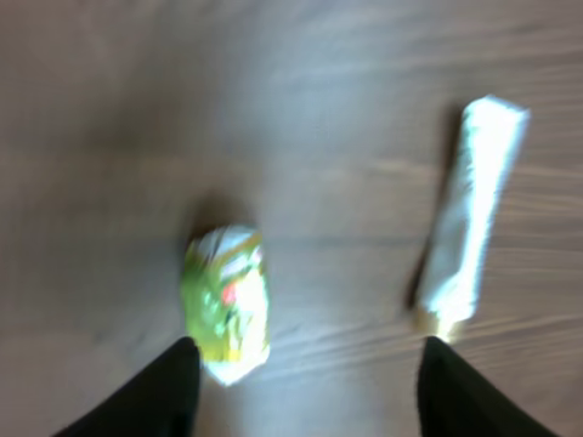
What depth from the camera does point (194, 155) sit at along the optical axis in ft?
1.080

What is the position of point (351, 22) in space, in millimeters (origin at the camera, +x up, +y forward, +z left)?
(159, 316, -49)

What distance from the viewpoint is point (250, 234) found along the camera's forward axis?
1.007 feet

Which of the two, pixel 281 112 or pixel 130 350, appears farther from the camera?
pixel 130 350

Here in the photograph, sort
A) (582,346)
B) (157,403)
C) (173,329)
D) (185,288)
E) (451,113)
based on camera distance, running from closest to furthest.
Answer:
(157,403)
(185,288)
(451,113)
(173,329)
(582,346)

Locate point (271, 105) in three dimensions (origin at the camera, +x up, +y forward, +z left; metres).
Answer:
(0.093, 0.325, 0.016)

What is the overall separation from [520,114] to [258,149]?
24.2 centimetres

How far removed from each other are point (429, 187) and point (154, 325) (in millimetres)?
284

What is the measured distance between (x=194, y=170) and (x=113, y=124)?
0.072m

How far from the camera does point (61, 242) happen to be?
0.336m

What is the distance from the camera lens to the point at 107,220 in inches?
13.21

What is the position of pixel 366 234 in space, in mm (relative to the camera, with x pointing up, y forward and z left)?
(-15, 367, -70)

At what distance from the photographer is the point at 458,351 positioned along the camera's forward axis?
0.416 meters

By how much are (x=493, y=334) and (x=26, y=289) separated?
457 mm

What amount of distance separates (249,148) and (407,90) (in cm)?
14.4

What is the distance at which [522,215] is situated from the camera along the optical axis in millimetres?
381

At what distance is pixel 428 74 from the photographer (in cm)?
33.4

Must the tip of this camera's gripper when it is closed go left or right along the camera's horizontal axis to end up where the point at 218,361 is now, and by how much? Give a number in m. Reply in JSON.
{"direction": "left", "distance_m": 0.060}

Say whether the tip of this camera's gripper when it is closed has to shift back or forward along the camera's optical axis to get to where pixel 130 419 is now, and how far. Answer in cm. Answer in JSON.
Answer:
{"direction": "back", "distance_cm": 3.1}

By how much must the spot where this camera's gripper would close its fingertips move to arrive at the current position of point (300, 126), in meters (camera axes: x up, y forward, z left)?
(0.111, 0.238, -0.006)

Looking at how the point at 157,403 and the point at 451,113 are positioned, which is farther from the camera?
the point at 451,113

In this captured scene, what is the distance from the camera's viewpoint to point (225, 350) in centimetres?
30.6

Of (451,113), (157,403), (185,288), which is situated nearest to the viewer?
(157,403)

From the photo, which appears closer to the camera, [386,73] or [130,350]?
[386,73]

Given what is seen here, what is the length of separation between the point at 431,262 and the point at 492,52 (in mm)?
193

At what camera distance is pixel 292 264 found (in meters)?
0.366

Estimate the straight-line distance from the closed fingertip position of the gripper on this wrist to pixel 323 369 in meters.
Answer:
0.332
